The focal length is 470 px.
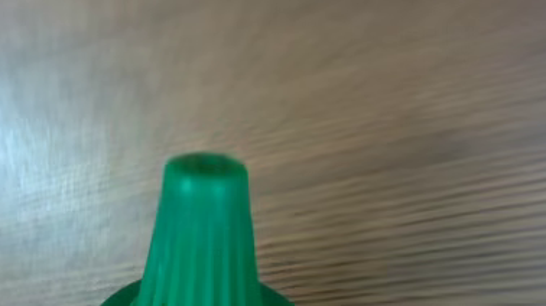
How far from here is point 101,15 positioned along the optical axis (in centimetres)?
14.9

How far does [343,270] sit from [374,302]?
0.01 meters

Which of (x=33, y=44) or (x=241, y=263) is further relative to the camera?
(x=33, y=44)

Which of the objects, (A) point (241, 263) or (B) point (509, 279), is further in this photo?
(B) point (509, 279)

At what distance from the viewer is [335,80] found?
14.4 cm

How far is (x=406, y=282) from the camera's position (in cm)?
14.3

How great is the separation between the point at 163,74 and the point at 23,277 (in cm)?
8.7

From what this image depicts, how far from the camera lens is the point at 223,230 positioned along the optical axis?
77 millimetres

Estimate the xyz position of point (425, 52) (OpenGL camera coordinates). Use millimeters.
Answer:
(42, 28, -143)

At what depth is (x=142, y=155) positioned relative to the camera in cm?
14.9

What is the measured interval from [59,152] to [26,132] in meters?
0.01

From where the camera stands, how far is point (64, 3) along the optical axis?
0.15 metres

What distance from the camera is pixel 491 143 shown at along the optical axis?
142mm

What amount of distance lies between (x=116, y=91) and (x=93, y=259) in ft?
0.19

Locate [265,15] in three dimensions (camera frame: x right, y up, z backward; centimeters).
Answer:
(-0.3, 4.1, -14.6)

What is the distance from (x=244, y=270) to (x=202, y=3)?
9.7 cm

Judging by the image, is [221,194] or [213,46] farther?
[213,46]

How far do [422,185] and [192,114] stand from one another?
0.234 ft

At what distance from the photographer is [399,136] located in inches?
5.64

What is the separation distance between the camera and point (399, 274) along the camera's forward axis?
143 millimetres

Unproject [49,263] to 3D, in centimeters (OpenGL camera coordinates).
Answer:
(-7.7, -3.8, -15.1)
